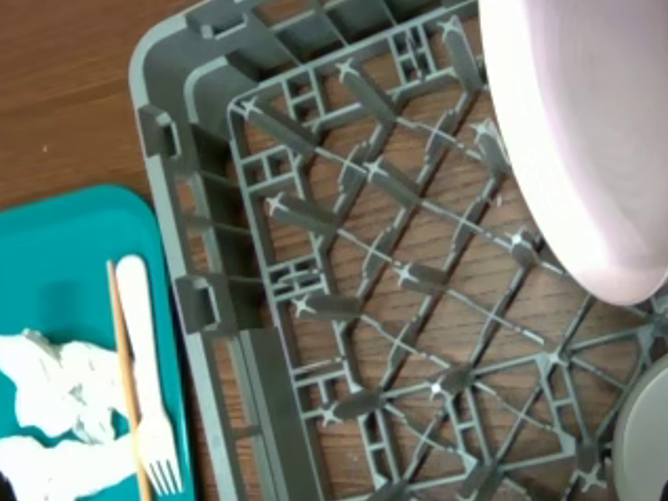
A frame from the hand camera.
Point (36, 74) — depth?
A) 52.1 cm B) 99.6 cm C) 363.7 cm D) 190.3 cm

A

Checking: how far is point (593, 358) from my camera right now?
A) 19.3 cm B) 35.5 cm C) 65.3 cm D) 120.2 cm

B

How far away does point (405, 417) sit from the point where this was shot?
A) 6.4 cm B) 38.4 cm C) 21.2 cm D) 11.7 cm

B

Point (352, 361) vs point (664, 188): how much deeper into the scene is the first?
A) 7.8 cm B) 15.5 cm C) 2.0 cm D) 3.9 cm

B

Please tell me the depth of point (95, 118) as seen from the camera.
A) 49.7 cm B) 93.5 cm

A

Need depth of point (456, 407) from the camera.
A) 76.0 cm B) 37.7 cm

B

